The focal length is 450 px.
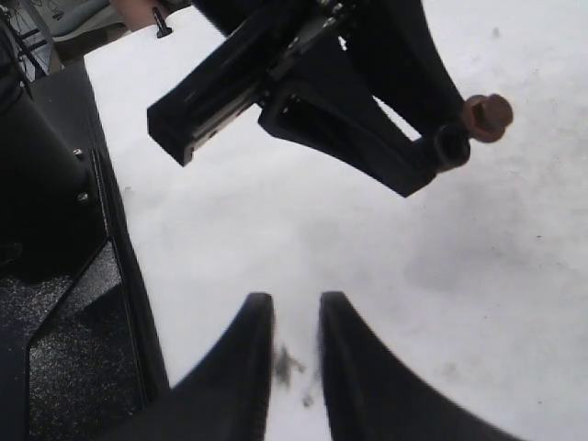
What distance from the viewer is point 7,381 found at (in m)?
0.265

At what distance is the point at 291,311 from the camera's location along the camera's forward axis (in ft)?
0.837

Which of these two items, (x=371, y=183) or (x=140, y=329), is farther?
(x=371, y=183)

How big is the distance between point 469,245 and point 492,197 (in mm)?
39

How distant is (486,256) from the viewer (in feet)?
0.813

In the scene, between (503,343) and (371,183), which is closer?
(503,343)

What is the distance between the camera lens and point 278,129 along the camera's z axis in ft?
0.645

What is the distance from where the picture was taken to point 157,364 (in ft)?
0.835

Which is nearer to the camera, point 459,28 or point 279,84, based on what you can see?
point 279,84

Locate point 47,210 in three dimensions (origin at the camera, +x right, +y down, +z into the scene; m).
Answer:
(-0.192, 0.008, 0.352)

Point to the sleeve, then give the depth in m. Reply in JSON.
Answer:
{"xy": [450, 148], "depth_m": 0.183}

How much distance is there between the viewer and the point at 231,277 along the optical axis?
0.932 ft

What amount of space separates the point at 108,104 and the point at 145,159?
138mm

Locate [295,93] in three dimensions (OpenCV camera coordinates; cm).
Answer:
(0.0, -4.2, 17.5)

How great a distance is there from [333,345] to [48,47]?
10.761 feet

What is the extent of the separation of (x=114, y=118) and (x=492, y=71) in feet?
1.194

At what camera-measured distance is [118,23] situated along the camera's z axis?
112.4 cm

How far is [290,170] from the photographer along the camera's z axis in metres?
0.341
